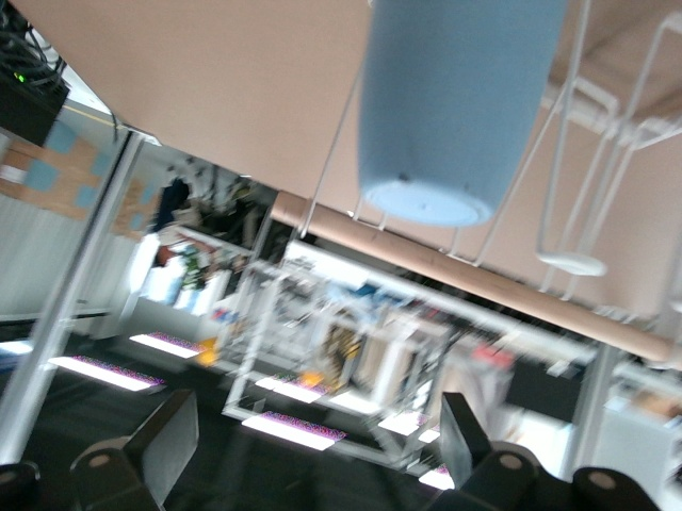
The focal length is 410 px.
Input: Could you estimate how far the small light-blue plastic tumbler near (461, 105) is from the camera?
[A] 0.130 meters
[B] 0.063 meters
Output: [A] 0.130 meters
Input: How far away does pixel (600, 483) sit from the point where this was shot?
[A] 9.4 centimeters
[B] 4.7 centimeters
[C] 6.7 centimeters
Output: [A] 9.4 centimeters
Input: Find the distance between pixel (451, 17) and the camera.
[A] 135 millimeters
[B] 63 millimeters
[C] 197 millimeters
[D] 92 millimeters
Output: [A] 135 millimeters
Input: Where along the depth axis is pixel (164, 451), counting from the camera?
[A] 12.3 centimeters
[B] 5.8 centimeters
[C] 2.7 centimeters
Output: [A] 12.3 centimeters
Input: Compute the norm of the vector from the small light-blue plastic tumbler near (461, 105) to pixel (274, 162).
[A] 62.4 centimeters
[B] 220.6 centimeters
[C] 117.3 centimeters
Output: [A] 62.4 centimeters
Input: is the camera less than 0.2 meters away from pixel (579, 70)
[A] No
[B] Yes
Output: [A] No
